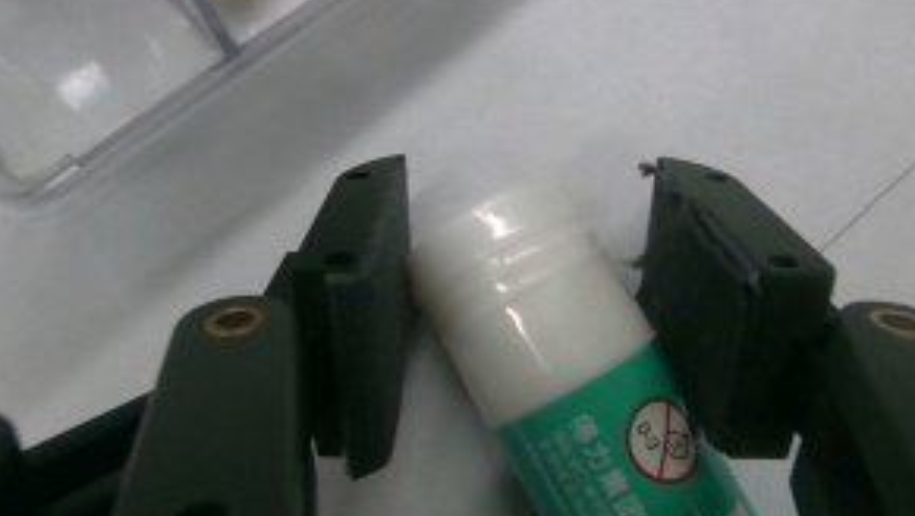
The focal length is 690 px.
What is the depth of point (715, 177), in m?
0.09
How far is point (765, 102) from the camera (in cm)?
11.7
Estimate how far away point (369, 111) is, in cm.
11.3
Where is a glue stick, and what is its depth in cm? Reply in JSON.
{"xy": [586, 388], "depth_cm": 8.2}
